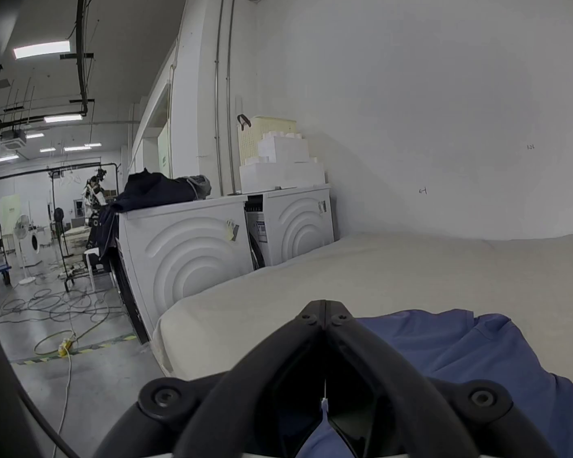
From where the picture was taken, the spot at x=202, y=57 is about 64.3 inches away.
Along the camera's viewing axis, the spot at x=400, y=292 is 24.2 inches out.
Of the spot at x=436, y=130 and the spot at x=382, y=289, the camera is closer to the spot at x=382, y=289.
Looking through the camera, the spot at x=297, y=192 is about 50.9 inches away.
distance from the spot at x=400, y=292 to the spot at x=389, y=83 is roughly 48.5 inches
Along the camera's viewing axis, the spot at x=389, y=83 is 44.0 inches out.
